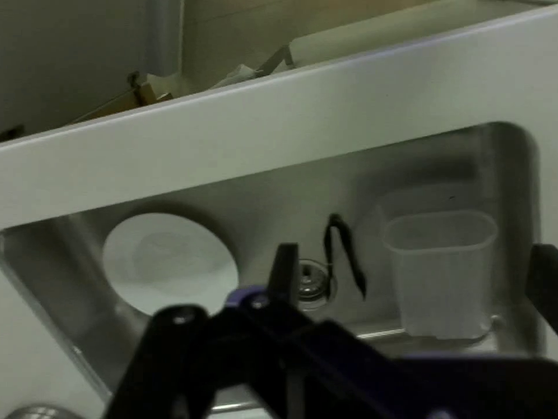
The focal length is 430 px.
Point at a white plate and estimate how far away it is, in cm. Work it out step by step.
Position in the image: (169, 262)
Endpoints: (103, 266), (233, 259)
Size in pixels = sqrt((233 - 103)^2 + (266 - 259)^2) = 130 px
Actual size: about 23.6 cm
Distance = focal length * actual size / size in pixels = 430 * 23.6 / 130 = 78.1 cm
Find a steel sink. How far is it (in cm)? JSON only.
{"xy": [288, 195], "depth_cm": 68.2}
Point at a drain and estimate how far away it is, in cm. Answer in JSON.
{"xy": [308, 283], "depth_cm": 76.8}
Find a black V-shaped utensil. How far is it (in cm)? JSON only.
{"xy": [336, 223], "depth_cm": 70.4}
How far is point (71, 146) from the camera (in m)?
0.51
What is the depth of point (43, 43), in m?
0.78
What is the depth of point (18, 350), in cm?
69.8
